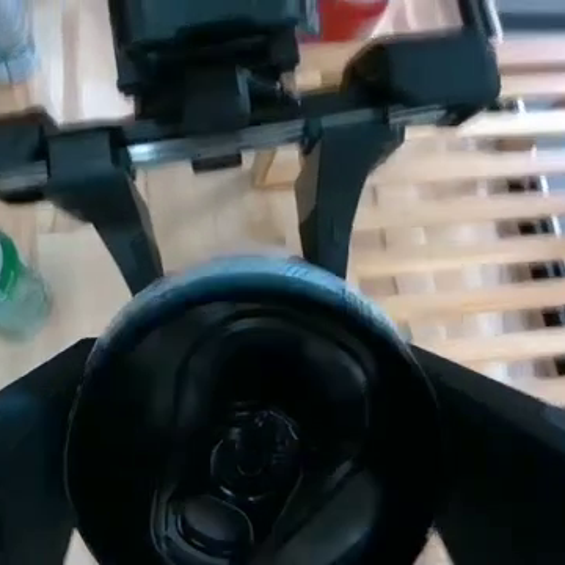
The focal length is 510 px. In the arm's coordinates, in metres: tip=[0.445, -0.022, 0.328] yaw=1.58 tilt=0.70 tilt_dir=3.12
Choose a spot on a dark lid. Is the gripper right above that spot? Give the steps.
Dark lid: at (248, 410)
Where the gripper would land: (256, 364)
Offset right in the image: about -0.005 m
Offset up in the image: about -0.012 m
Image right, in the arm's axes = (cos(yaw), sin(yaw)) = (cos(1.58), sin(1.58)) = (-0.009, 1.000)
Image up, in the arm's axes = (-sin(yaw), cos(yaw)) = (-1.000, -0.009)
Move = offset right * image right + offset up * image up = -0.005 * (-0.009, 1.000) + (-0.012) * (-1.000, -0.009) = (0.012, -0.005) m
Target = tip + move = (0.445, -0.022) + (0.012, -0.005) = (0.457, -0.027) m
Length of the move = sqrt(0.012^2 + (-0.005)^2) = 0.013 m
Lined up (within 0.02 m)? 0.013 < 0.02, so yes
